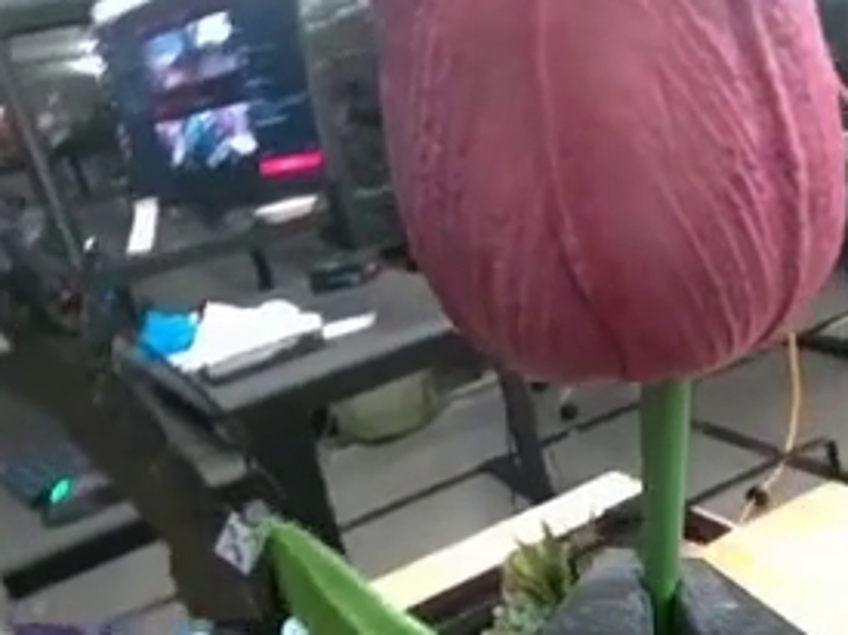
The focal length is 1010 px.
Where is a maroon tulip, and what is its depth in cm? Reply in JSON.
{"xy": [612, 127], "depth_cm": 8.0}
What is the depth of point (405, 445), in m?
3.73
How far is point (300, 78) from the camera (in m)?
1.22
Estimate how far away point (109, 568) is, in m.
1.11
